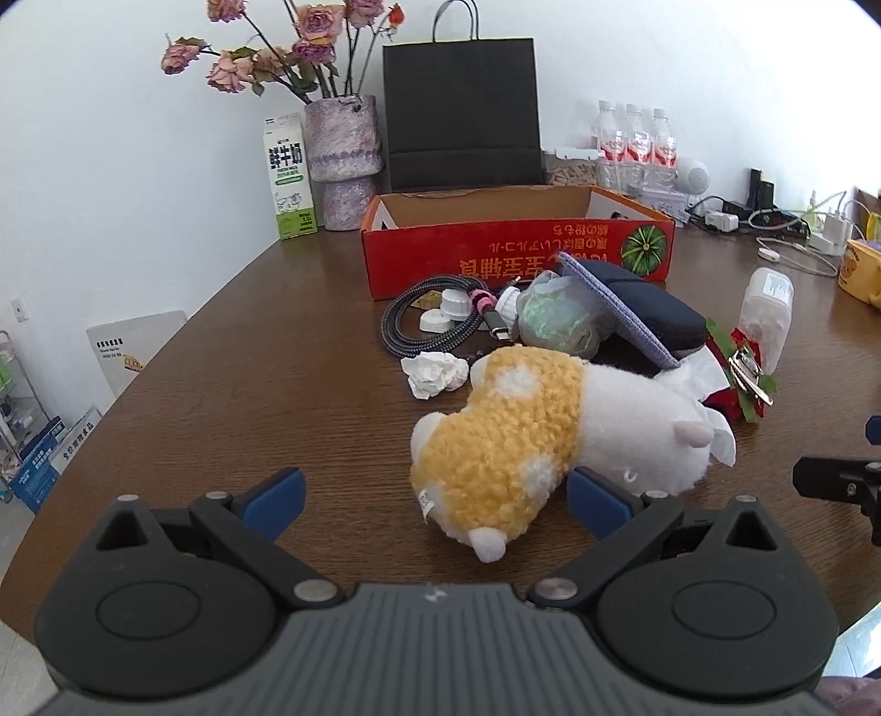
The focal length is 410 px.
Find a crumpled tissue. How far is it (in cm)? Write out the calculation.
Position in the image: (433, 374)
Edges: (408, 381), (467, 361)
Size in the image = √((467 − 408)² + (381 − 361)²) = 62 px
Real size ≈ 4.2 cm
Distance = focal length × real size / size in the image = 410 × 4.2 / 62 = 27.8 cm
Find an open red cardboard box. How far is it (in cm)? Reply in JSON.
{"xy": [518, 250], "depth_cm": 37.6}
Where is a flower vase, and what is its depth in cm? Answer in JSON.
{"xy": [344, 159], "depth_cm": 60.3}
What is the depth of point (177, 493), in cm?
20.0
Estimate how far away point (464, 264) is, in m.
0.382
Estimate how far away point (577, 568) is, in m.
0.066
